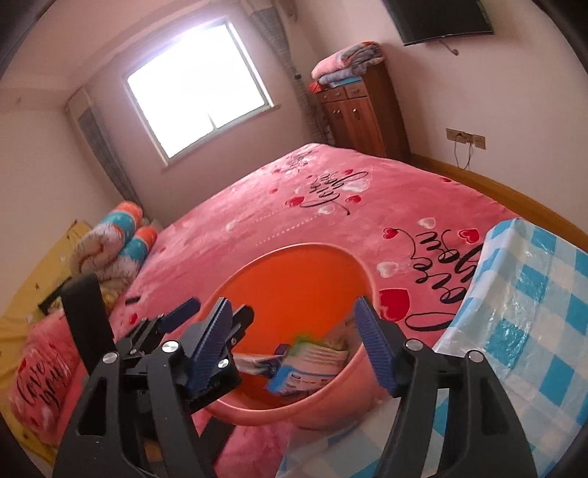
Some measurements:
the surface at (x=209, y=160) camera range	2.335 meters
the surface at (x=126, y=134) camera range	1.830 meters
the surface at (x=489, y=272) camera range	0.244 meters
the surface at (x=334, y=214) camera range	0.739 meters
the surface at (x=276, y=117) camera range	2.335 meters
